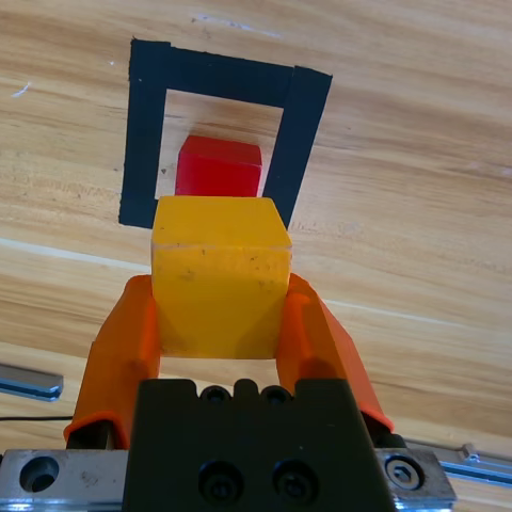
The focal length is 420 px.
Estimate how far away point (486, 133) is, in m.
0.21
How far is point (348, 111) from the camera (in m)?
0.21
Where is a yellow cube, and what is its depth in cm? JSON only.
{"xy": [221, 250], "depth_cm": 12.1}
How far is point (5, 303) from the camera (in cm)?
30.1
